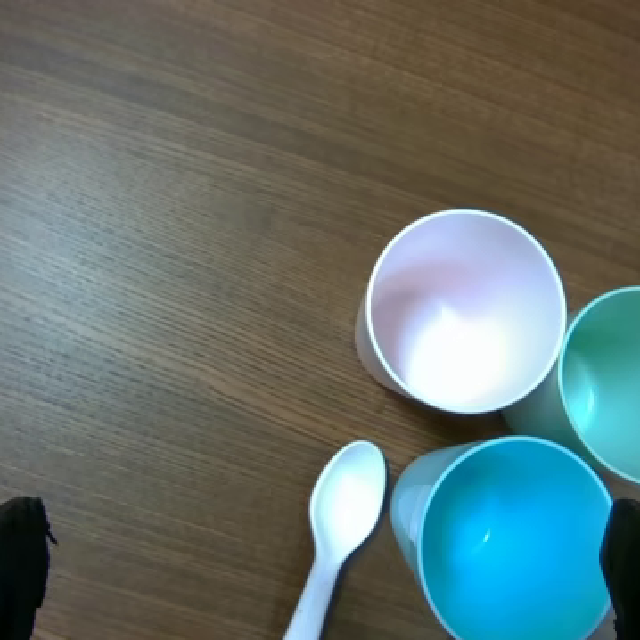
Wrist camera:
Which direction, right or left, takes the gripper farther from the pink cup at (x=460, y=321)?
left

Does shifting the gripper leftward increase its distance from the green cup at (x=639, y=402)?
Yep.

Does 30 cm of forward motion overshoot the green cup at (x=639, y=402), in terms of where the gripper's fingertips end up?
Yep.

